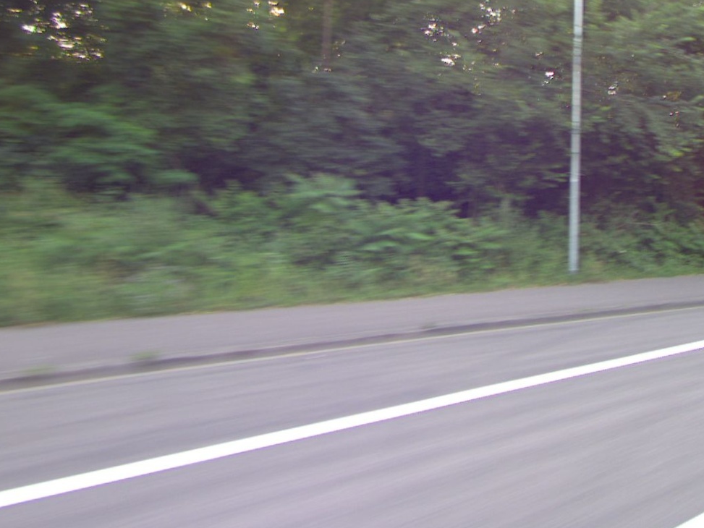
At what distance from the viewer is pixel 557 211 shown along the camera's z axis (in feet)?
63.1

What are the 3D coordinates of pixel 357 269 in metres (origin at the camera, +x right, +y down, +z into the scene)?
(0.10, 0.09, 13.21)

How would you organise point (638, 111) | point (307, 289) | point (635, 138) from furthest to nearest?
1. point (635, 138)
2. point (638, 111)
3. point (307, 289)

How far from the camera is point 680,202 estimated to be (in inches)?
803

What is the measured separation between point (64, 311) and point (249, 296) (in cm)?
274

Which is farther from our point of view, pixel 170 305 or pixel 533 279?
pixel 533 279

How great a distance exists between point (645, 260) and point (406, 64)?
770cm

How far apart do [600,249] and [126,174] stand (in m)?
11.4

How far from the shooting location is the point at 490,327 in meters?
10.2

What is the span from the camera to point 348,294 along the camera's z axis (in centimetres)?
1229

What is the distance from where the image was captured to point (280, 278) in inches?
477

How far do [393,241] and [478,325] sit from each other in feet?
11.7

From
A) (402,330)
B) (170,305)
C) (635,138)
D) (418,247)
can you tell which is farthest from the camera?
(635,138)

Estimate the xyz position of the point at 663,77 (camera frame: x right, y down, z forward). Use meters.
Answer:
(7.57, -4.38, 16.87)

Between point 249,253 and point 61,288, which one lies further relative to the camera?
point 249,253

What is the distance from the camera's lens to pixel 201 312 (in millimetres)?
10639

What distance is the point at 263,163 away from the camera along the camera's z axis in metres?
15.5

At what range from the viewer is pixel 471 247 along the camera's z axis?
49.5 ft

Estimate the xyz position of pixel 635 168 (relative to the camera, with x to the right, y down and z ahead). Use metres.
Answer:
(7.55, -2.44, 18.61)

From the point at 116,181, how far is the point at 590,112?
422 inches

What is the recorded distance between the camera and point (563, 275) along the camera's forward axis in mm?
15457

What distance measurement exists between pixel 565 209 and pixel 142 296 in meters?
13.0

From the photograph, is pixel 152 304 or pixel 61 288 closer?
pixel 61 288
